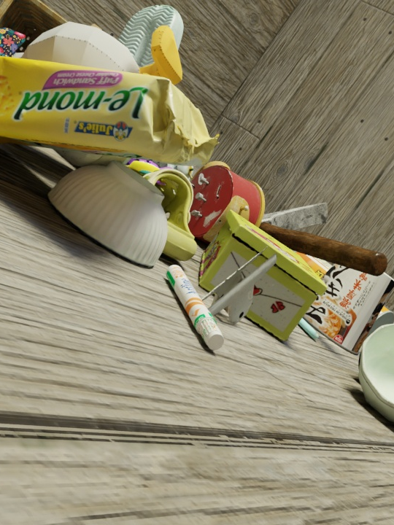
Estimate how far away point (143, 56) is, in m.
0.843
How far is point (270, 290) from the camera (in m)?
0.766
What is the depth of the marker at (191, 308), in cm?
56.9
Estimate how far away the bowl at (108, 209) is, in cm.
62.7
